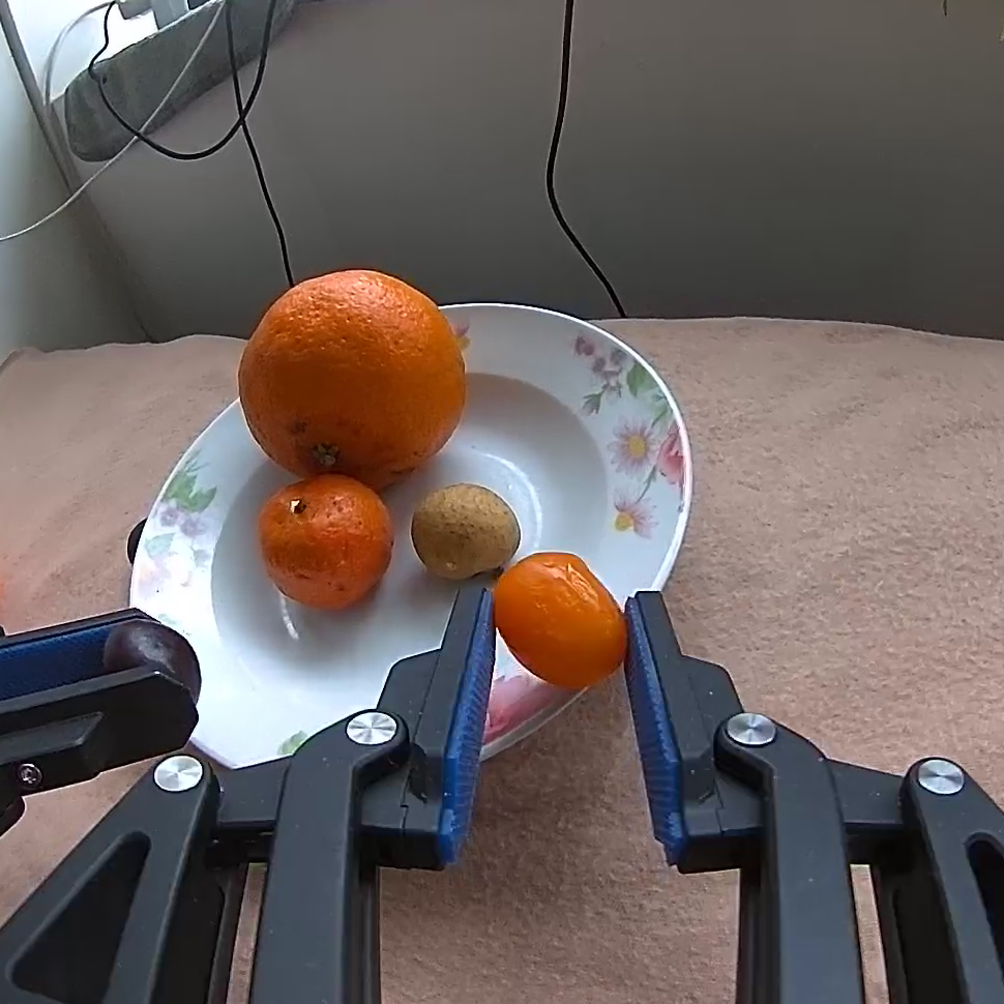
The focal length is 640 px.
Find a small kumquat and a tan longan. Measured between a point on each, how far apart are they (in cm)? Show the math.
Small kumquat: at (558, 630), depth ≈ 11.3 cm
Tan longan: at (464, 532), depth ≈ 17.0 cm
Gap across the image ≈ 2.7 cm
Depth gap = 17.0 − 11.3 = 5.7 cm
Distance = √(gap across the image² + depth gap²) = √(2.7² + 5.7²) = 6.3 cm
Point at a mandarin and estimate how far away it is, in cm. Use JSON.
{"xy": [325, 539], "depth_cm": 16.6}
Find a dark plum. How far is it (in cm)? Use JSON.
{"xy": [154, 652], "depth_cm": 10.9}
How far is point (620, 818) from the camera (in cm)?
13.2
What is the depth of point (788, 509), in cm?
18.6
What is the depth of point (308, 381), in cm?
17.3
